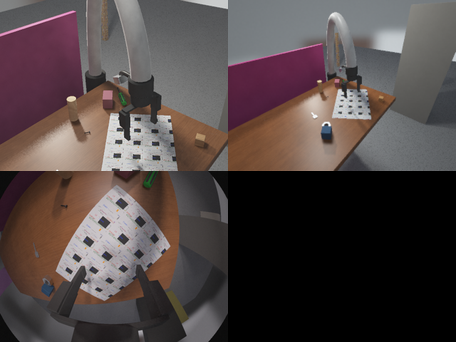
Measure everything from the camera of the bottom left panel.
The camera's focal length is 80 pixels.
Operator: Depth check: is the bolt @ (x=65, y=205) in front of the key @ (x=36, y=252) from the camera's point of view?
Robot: Yes
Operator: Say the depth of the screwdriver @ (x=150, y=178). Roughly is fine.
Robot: Around 10 centimeters
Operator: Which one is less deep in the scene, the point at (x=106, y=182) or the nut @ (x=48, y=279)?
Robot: The point at (x=106, y=182)
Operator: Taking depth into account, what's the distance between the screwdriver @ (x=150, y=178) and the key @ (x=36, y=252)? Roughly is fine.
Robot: Around 38 centimeters
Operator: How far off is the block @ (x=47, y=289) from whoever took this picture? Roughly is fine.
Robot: Around 21 centimeters
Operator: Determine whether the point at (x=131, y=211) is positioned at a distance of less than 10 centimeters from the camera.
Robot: No
